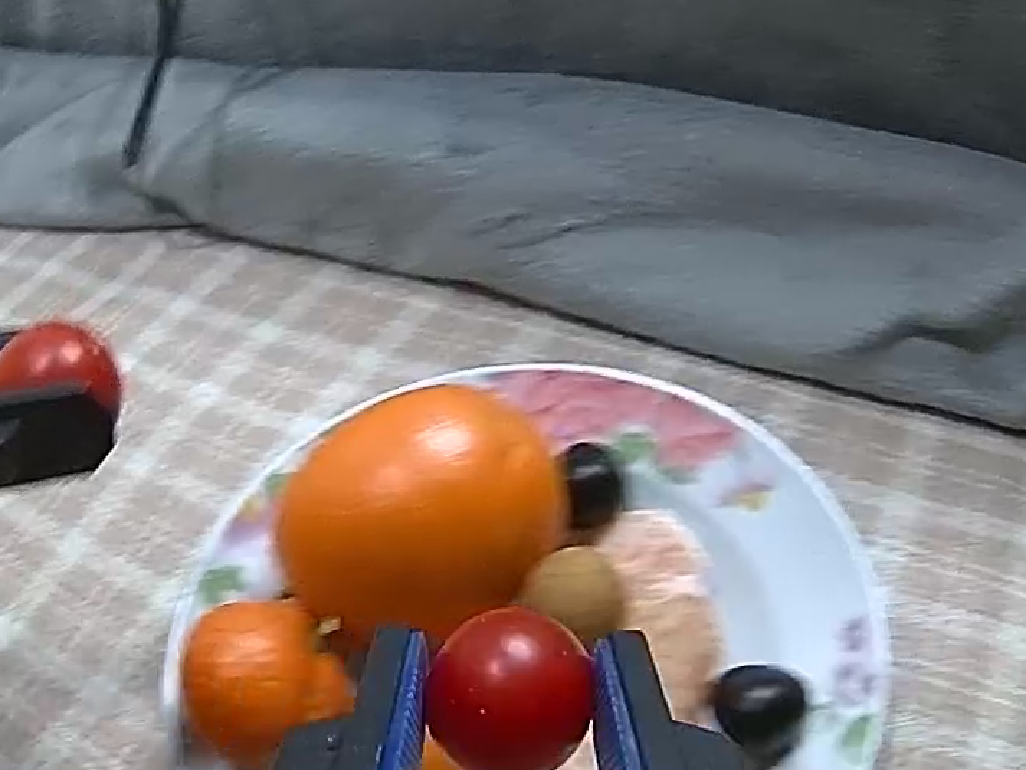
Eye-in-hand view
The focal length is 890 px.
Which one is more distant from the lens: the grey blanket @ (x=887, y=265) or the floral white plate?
the grey blanket
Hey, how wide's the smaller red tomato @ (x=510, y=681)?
0.023 m
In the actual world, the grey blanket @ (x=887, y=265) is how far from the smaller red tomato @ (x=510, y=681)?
0.226 m
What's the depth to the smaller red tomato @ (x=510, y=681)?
0.112 m
